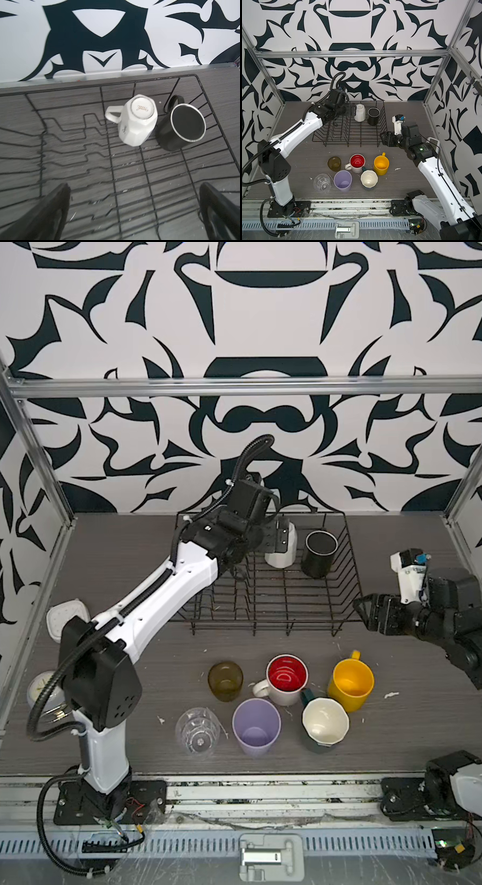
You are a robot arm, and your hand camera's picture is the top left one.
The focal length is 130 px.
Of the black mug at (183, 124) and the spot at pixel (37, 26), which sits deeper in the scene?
spot at pixel (37, 26)

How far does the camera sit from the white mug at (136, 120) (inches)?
9.7

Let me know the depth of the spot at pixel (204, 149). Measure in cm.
37.4

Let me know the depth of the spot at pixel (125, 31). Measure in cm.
35.5

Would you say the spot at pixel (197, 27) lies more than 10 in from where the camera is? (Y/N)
Y

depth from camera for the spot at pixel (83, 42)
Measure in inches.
14.3

